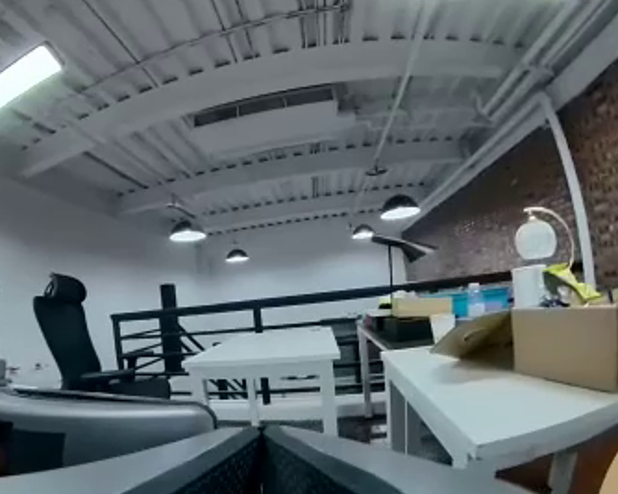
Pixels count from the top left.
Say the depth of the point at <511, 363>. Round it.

approx. 56 centimetres

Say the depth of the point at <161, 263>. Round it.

approx. 488 centimetres

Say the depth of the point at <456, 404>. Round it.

approx. 40 centimetres

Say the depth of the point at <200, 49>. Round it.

approx. 196 centimetres

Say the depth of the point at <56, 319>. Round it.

approx. 102 centimetres

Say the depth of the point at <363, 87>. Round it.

approx. 277 centimetres

